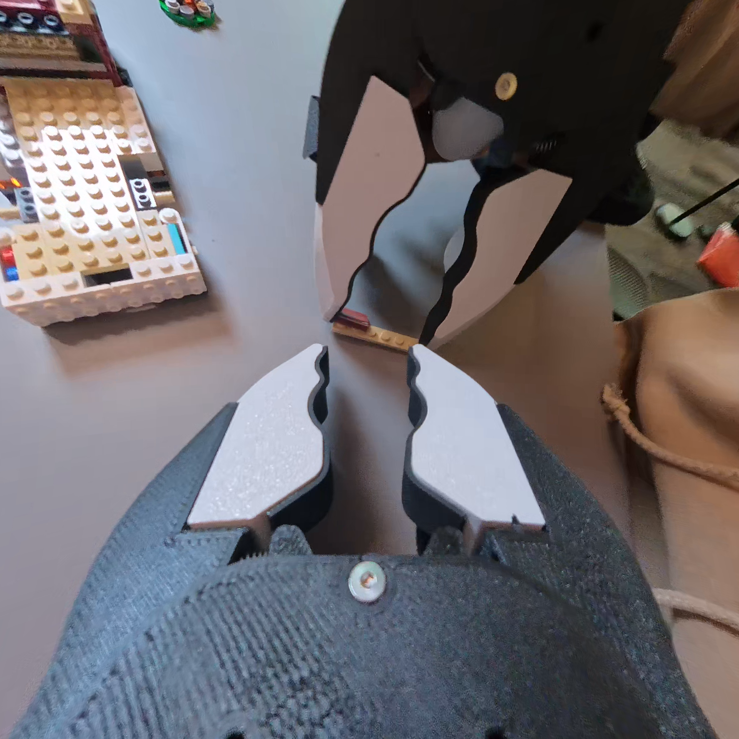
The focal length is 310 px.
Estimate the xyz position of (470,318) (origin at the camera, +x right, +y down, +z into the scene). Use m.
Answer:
(0.047, -0.024, 0.144)

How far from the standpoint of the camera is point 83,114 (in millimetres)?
140

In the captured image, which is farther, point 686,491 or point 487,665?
point 686,491

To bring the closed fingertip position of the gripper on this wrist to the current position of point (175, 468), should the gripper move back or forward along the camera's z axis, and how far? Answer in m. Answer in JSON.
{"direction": "back", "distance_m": 0.072}

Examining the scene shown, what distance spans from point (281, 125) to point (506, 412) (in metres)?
0.220

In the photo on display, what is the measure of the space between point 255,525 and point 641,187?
37.1cm

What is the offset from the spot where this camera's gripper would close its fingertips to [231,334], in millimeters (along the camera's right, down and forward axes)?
(-65, -8, 4)

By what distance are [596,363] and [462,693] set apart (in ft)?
0.751

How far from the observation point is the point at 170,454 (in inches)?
4.99

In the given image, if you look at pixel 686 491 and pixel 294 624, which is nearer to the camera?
pixel 294 624

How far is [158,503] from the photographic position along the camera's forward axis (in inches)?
2.57

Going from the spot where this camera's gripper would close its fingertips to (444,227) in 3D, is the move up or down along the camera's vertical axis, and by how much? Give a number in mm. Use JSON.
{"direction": "up", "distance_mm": 87}

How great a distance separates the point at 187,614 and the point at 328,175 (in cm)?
12.2

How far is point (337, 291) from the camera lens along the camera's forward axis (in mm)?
137

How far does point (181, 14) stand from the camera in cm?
19.4

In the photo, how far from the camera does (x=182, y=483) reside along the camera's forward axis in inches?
2.72

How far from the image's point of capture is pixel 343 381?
157mm

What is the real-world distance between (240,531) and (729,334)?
0.295 meters

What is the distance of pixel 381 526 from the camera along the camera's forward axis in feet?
0.465

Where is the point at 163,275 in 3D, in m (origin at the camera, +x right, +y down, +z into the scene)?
(-0.085, -0.039, 0.128)

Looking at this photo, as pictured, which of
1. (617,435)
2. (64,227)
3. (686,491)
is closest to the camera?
(64,227)

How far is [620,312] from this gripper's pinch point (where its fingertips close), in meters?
0.367

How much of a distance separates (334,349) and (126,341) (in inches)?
3.59

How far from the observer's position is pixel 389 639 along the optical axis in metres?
0.044

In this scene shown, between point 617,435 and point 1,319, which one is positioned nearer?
point 1,319

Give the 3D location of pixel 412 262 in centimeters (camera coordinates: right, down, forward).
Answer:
(2.7, -6.7, 19.3)

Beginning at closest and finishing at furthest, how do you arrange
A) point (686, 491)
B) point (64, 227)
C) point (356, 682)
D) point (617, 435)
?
point (356, 682) < point (64, 227) < point (686, 491) < point (617, 435)
